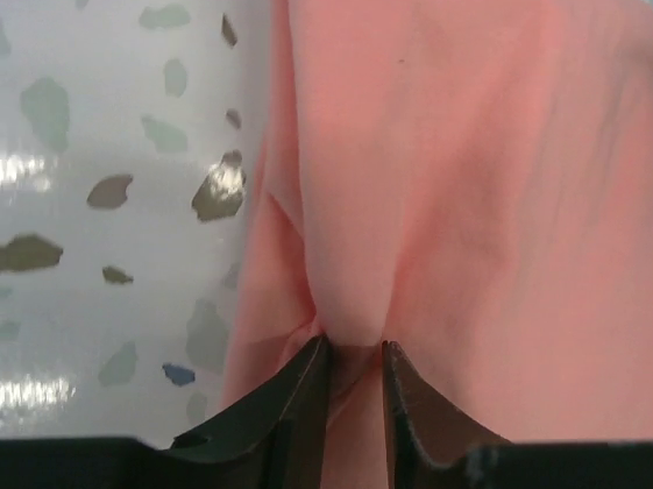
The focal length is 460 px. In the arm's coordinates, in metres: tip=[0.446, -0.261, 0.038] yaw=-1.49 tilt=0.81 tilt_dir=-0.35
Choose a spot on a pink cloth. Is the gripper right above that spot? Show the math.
Pink cloth: pixel (482, 192)
Where the gripper would land: (347, 344)
Error right in the image ≈ 0.057 m
Error up in the image ≈ 0.053 m
Image right, in the arm's axes = (cos(yaw), sin(yaw)) = (cos(-1.49), sin(-1.49)) = (0.081, -0.997)
Image up, in the arm's axes = (-sin(yaw), cos(yaw)) = (0.997, 0.081)
Move = error right × image right + error up × image up = 0.057 × (0.081, -0.997) + 0.053 × (0.997, 0.081) = (0.057, -0.053) m
New position = tip + move = (0.446, -0.261) + (0.057, -0.053) = (0.503, -0.314) m
Distance to move = √(0.057² + (-0.053)²) = 0.078 m
Lined up (within 0.02 m)? 0.078 ≥ 0.02, so no
